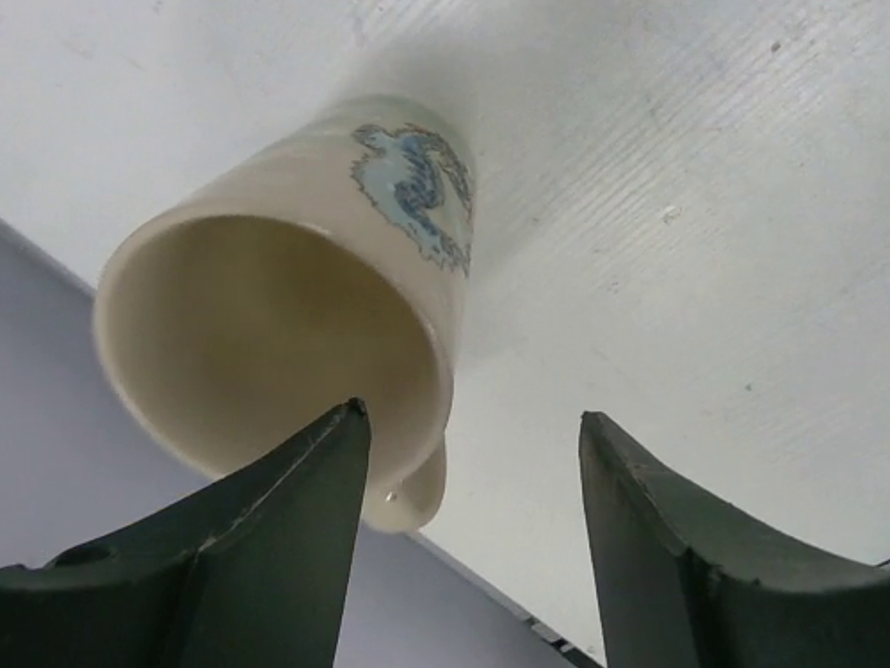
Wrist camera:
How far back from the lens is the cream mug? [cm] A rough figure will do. 23
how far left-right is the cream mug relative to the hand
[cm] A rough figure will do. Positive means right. -7
